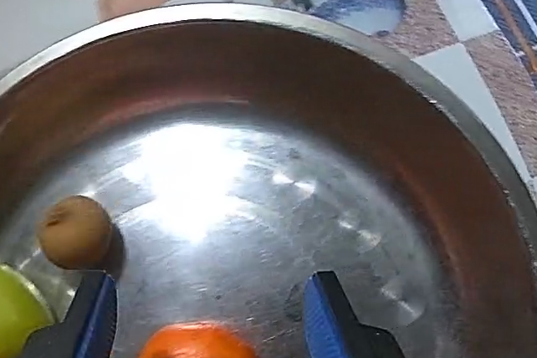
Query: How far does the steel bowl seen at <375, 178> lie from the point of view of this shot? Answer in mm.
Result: 173 millimetres, roughly.
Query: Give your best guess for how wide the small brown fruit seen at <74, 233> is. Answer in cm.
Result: Around 2.8 centimetres across.
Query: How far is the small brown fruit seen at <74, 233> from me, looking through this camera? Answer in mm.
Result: About 171 millimetres from the camera.
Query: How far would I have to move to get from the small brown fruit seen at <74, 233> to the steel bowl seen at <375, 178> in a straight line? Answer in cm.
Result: approx 10.7 centimetres
